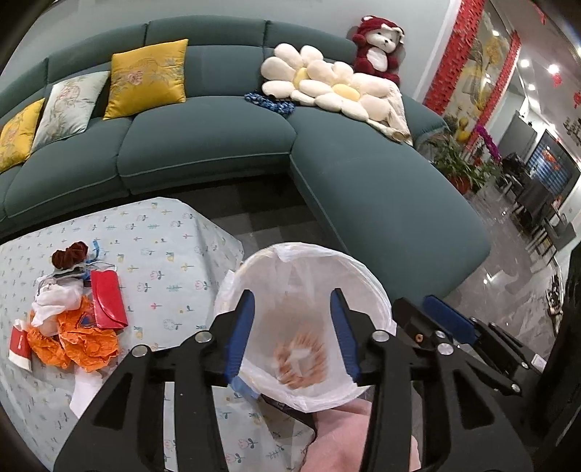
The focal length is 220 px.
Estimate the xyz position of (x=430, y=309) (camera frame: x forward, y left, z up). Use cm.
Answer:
(14.9, -11.3, -6.0)

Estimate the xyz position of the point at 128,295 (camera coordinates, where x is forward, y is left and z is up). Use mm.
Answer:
(262, 245, -89)

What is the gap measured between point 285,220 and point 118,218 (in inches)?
30.38

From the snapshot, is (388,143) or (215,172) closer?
(215,172)

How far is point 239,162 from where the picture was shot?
0.791 m

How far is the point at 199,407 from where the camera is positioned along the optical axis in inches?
1.78

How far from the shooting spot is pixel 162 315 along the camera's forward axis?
261 mm

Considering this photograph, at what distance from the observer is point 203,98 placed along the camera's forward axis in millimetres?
865

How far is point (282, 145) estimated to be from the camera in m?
0.822

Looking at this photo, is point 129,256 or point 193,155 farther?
point 193,155

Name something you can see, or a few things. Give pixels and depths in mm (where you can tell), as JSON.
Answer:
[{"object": "white plastic bag", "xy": [363, 275], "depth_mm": 348}, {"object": "brown scrunchie", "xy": [301, 363], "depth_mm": 391}, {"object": "light floral cloth", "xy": [163, 254], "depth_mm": 321}, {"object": "dark red scrunchie", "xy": [71, 252]}, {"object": "teal corner sofa", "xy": [363, 189], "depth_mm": 626}]

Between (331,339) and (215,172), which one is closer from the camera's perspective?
(331,339)

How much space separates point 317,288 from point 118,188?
2.523ft

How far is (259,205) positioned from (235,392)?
92.0cm

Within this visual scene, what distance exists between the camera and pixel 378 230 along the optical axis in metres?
0.552

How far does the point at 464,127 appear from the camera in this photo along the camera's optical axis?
157.8 cm

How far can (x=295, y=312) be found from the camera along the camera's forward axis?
443 millimetres

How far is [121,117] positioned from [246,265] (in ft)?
3.339
